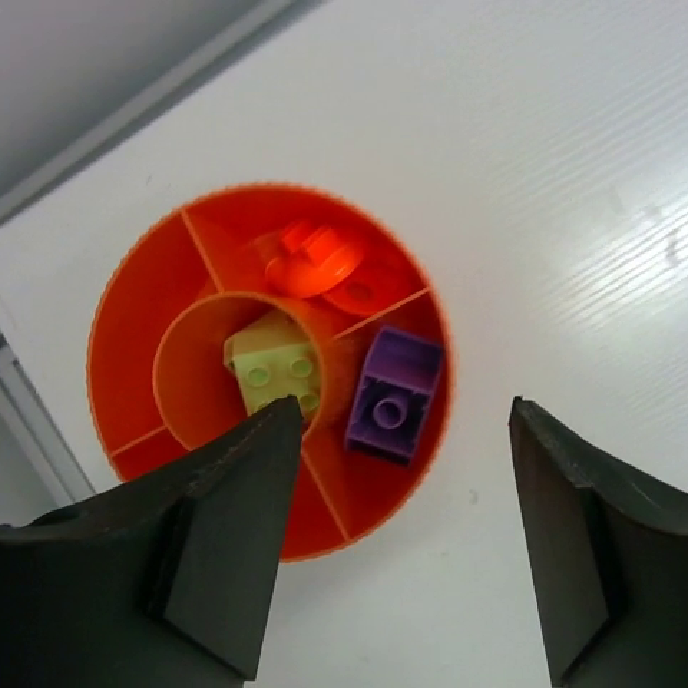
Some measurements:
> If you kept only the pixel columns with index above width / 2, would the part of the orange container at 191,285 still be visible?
no
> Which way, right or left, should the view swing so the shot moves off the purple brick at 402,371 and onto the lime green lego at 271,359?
left
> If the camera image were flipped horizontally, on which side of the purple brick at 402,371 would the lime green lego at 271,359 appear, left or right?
right
